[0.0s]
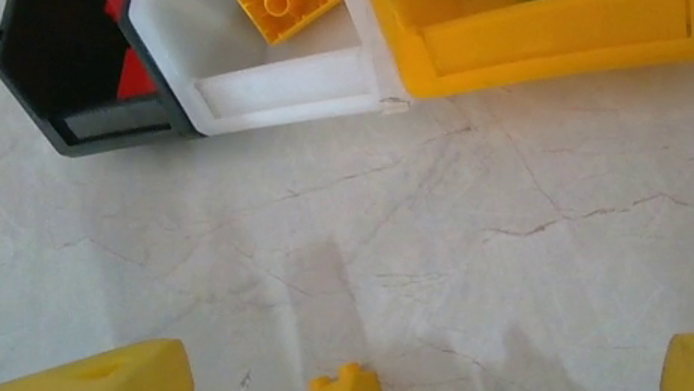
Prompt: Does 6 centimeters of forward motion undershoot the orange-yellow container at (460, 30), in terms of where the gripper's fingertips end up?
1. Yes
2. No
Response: 1

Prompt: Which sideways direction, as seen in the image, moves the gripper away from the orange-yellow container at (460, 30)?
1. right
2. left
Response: 2

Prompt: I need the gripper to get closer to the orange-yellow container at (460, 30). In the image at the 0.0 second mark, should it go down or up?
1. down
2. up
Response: 2

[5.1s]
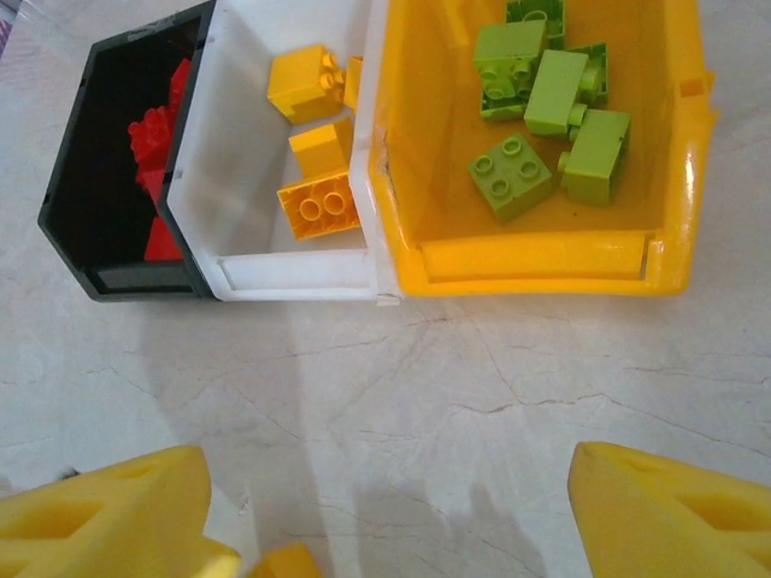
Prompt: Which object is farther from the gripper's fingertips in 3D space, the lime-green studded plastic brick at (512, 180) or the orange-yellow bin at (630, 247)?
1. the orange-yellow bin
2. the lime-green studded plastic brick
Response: 2

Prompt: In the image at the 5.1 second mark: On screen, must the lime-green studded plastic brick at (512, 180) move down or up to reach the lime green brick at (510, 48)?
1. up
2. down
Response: 1

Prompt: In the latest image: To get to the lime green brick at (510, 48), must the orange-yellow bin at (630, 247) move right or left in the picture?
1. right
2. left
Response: 2

